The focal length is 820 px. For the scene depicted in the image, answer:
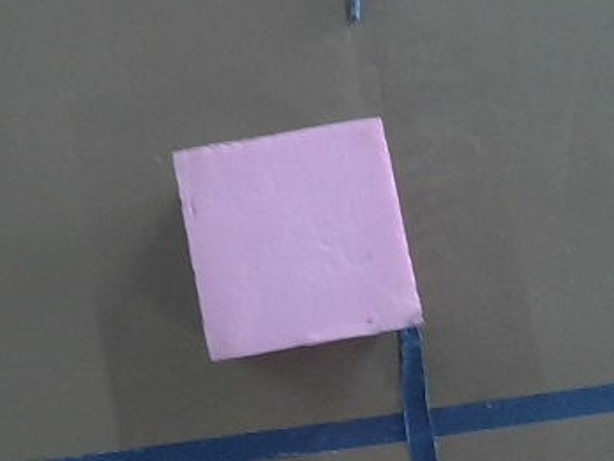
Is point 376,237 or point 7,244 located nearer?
point 376,237

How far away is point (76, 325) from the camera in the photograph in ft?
1.109

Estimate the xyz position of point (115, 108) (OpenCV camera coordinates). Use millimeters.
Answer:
(-81, -51, 342)

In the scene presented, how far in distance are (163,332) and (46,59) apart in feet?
0.411

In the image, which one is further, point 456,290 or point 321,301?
point 456,290

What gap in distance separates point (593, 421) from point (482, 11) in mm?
173

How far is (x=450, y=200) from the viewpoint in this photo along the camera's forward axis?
1.101ft

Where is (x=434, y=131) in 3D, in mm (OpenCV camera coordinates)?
(53, -41, 339)

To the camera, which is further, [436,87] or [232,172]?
[436,87]

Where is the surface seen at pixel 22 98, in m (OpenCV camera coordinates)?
(-0.121, -0.056, 0.342)

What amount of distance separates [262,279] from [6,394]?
14.7 centimetres

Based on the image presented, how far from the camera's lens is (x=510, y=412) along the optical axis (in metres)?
0.327

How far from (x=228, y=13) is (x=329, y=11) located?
0.041 meters

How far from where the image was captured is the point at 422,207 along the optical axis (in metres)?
0.335

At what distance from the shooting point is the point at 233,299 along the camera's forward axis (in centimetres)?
25.4

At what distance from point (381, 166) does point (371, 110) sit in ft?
0.279

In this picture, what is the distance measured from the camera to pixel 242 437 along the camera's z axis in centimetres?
33.2

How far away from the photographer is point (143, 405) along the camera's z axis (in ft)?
1.101

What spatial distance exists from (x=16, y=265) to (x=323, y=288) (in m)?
0.154

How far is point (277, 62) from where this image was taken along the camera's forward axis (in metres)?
0.335

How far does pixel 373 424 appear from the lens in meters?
0.330
